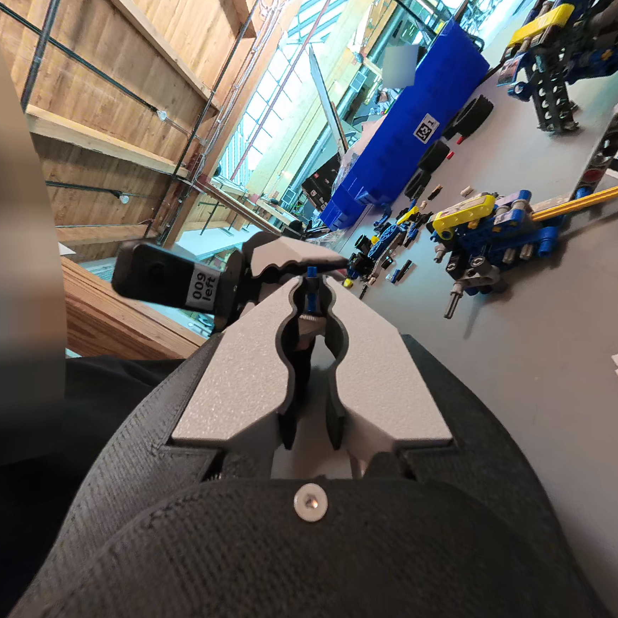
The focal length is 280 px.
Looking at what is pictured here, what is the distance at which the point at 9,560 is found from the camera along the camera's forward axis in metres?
0.189

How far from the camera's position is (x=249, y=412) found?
7.0cm

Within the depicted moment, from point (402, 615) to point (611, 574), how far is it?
7.3 centimetres

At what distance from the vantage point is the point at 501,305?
152 millimetres

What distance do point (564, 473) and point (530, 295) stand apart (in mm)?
82

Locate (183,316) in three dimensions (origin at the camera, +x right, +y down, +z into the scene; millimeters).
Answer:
(-1881, 93, 4265)

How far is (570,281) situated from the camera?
4.90 inches

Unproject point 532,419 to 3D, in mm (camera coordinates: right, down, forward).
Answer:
(83, 41, 106)

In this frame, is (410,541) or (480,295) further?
(480,295)

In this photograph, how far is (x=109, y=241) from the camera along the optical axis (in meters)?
3.987

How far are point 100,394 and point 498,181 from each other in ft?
1.454

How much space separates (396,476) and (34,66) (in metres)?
3.175

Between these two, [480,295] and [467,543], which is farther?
[480,295]

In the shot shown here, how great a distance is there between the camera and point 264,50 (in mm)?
4479

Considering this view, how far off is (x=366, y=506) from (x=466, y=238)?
155 millimetres

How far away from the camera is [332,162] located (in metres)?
1.701

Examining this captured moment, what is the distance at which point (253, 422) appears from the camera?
6.7 centimetres

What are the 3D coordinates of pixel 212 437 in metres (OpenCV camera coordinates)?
(-0.022, 0.029, 0.065)

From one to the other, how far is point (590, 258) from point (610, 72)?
0.128 m

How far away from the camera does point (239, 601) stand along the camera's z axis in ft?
0.132
